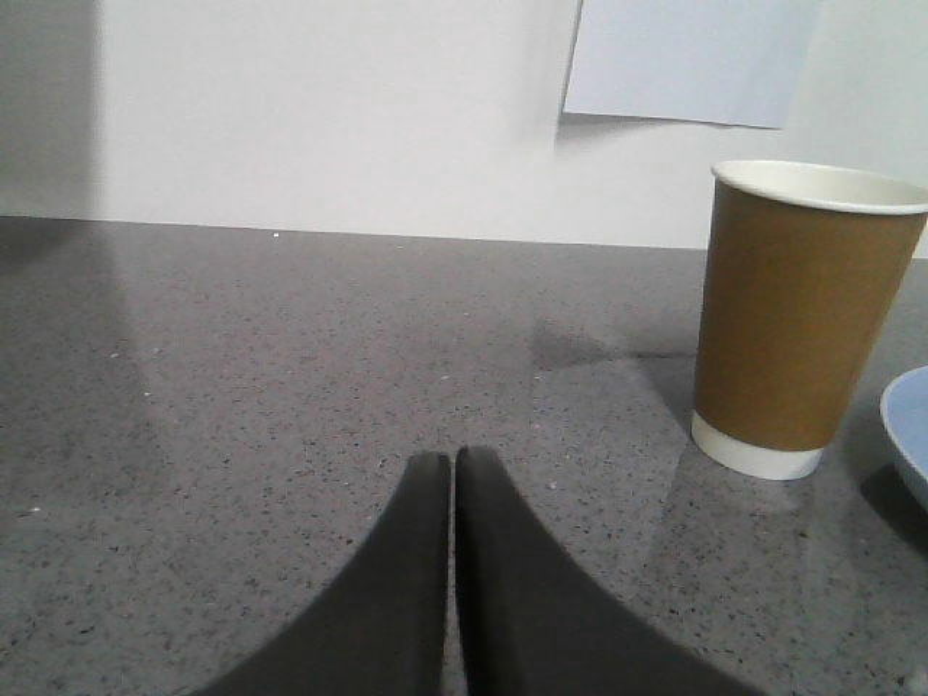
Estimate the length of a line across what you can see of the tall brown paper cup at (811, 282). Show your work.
Actual size ≈ 14.4 cm
Edges: (794, 479), (822, 165)
Apparent size = sqrt((822 - 794)^2 + (479 - 165)^2) = 315 px
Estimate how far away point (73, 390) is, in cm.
35.4
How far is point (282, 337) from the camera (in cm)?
41.5
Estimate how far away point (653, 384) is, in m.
0.389
